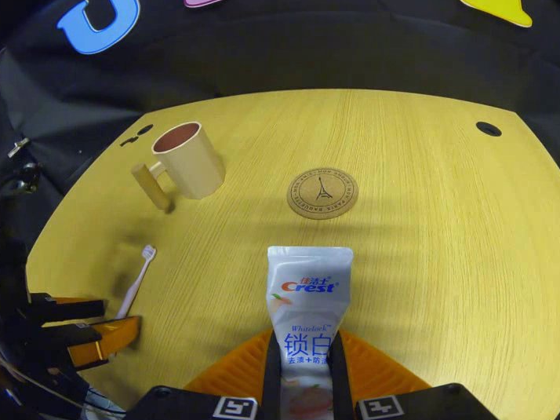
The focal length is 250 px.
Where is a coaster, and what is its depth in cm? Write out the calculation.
Pixel: (324, 188)
Endpoints: (287, 193), (357, 193)
Size in pixels = 357 - 287 = 70 px
Physical size ≈ 9.6 cm
Distance from the camera = focal length × physical size / size in pixels = 250 × 9.6 / 70 = 34.3 cm
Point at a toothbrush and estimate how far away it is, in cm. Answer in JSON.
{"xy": [150, 250], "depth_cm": 30.8}
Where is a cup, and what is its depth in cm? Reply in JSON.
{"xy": [181, 148], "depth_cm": 29.0}
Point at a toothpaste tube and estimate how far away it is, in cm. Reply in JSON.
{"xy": [307, 333], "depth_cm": 12.1}
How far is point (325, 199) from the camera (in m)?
0.335
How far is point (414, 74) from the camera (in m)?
0.417
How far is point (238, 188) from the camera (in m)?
0.370
